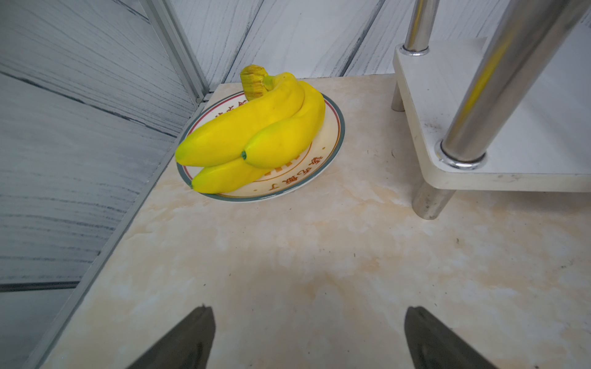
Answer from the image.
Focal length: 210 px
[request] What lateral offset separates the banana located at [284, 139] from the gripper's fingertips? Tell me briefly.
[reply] About 1.6 cm left.
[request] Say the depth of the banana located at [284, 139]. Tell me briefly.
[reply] I'd estimate 18.3 cm.
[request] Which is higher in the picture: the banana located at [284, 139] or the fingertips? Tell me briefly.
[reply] The banana located at [284, 139] is higher in the picture.
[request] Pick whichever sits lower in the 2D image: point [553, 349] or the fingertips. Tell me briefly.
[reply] In the 2D image, point [553, 349] appears lower than the fingertips.
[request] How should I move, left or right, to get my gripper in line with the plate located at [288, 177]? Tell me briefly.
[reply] The plate located at [288, 177]? left.
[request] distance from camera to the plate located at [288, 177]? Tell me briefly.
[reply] The plate located at [288, 177] sits about 21.8 cm away.
